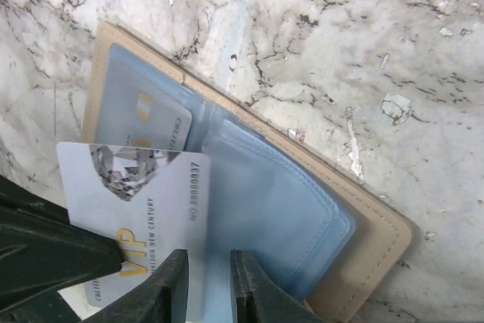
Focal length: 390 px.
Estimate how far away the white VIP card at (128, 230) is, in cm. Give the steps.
Physical size ≈ 4.9 cm
Edge pixels: (82, 227), (205, 235)
Size in the image = √((205 − 82)² + (235 − 227)²) = 123 px
Depth = focal length × physical size / size in the image = 390 × 4.9 / 123 = 15.5 cm
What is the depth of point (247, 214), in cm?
14.2
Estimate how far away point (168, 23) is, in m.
0.157
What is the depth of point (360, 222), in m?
0.123
